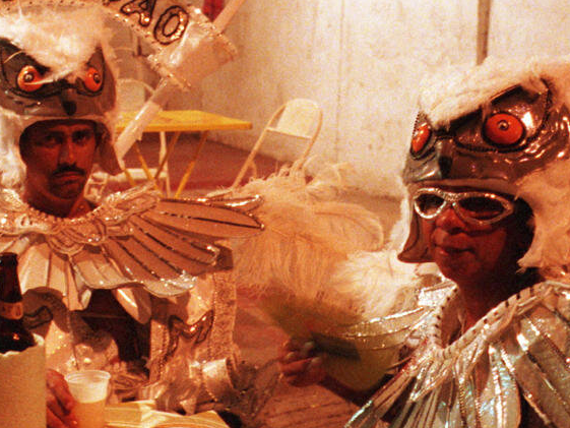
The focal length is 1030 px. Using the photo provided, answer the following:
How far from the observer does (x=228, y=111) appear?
12.7m

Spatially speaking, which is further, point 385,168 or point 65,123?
point 385,168

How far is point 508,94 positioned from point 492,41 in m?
6.02

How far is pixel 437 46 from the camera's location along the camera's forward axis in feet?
26.9

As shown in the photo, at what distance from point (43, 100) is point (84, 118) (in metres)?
0.12

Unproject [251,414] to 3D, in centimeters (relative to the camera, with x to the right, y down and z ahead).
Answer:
(-9, 52, 268)

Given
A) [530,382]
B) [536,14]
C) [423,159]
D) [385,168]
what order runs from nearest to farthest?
[530,382] < [423,159] < [536,14] < [385,168]

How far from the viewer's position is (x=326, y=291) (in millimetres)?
2611

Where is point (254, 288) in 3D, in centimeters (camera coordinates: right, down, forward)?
(-8, 20, 273)

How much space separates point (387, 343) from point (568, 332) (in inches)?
23.1

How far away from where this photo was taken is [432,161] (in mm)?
1940

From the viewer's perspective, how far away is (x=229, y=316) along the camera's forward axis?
2.74 metres

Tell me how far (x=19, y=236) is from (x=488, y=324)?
126 cm

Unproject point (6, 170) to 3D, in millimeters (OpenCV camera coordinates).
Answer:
(-719, -113, 2625)

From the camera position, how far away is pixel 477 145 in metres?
1.88

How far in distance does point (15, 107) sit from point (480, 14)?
18.8 feet

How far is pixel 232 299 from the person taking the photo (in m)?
2.74

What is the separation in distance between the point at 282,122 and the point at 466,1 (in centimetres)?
188

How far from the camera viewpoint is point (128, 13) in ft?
9.29

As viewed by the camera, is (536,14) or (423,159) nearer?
(423,159)

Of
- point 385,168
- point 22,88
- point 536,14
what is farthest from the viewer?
point 385,168

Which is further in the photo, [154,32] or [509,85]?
[154,32]

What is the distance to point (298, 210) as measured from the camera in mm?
2797
